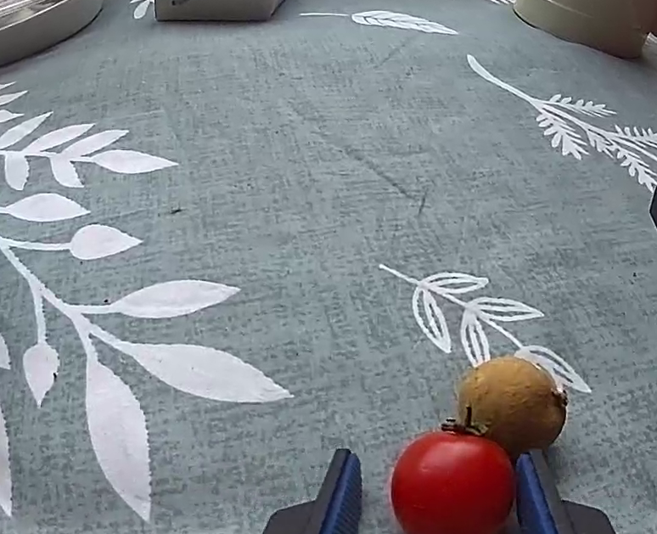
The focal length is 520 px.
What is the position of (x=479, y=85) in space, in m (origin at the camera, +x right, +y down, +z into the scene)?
(0.081, -0.106, 0.278)

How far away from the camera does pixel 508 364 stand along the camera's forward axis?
0.12 metres

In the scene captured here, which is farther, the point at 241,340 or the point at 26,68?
the point at 26,68

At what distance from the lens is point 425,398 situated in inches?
5.53

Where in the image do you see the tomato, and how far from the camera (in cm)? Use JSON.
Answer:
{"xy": [453, 491], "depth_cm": 10.1}

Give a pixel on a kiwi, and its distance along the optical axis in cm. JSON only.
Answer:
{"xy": [513, 402], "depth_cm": 11.8}

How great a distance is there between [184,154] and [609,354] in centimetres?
18.8

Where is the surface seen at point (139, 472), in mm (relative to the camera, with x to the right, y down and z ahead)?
(-51, 51, 123)

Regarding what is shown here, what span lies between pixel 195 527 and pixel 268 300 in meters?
0.07

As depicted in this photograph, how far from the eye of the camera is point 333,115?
0.805ft

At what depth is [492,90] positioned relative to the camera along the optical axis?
276 millimetres

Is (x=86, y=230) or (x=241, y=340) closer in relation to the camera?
(x=241, y=340)

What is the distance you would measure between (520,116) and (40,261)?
0.778ft

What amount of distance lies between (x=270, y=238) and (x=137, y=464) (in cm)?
9.2

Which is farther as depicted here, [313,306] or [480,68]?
[480,68]

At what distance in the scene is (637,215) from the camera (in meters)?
0.21

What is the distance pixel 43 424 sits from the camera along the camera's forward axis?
0.13 m

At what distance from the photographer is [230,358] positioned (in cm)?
14.9

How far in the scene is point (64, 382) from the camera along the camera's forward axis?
141 millimetres
